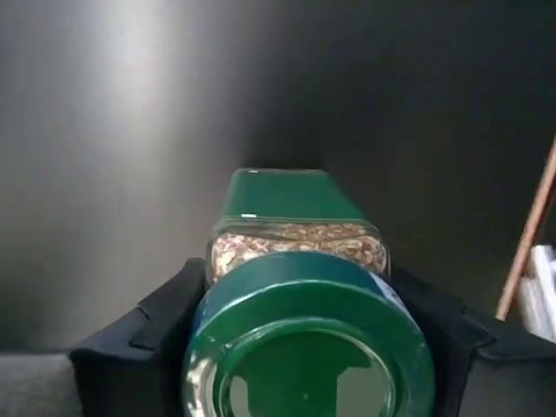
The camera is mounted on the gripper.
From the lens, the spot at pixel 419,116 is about 17 cm away.
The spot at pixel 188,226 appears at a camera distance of 18 cm.
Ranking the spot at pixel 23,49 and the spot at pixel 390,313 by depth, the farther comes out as the spot at pixel 23,49.
